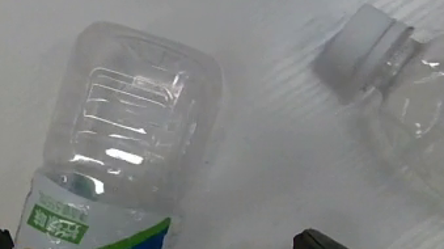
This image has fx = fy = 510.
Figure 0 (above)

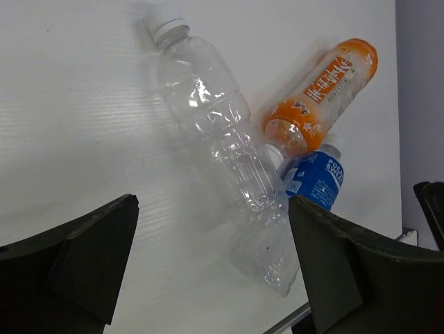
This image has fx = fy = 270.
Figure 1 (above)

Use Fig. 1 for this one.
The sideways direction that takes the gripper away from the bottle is left.
